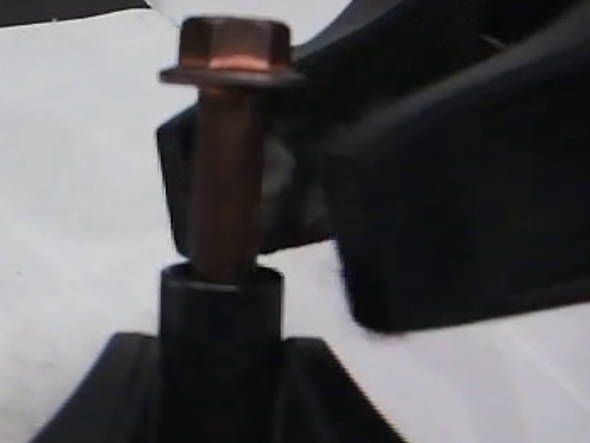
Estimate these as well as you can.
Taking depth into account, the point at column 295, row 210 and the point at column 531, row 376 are 0.695 m apart.
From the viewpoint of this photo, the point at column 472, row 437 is 0.665 m away.
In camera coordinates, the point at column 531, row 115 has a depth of 0.101 m.
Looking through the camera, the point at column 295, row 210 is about 0.138 m away.
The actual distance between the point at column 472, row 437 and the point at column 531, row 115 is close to 0.600 m.
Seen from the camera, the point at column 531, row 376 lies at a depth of 0.787 m.
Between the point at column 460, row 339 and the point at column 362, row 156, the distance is 0.693 m.
